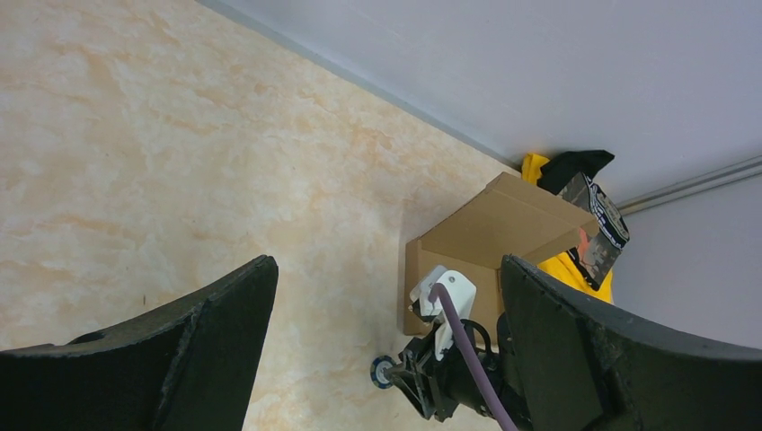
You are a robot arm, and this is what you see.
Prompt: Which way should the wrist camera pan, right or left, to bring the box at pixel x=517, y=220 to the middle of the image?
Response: Right

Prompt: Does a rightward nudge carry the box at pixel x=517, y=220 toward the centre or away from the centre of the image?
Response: Away from the centre

